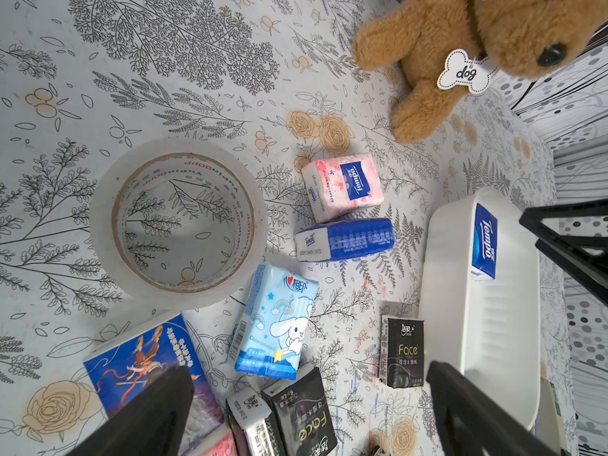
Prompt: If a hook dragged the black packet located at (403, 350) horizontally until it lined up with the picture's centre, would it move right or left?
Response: left

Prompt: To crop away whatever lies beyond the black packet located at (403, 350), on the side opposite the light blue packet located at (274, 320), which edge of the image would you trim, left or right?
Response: right

